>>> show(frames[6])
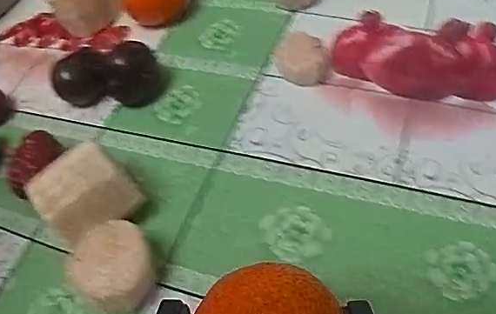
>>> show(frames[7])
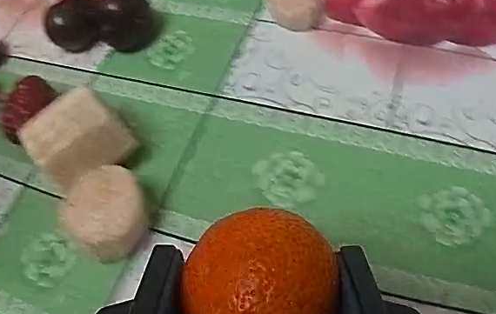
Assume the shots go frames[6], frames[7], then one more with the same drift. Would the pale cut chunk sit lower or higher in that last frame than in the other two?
higher
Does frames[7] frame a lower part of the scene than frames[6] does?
yes
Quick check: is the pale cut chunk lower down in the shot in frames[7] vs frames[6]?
no
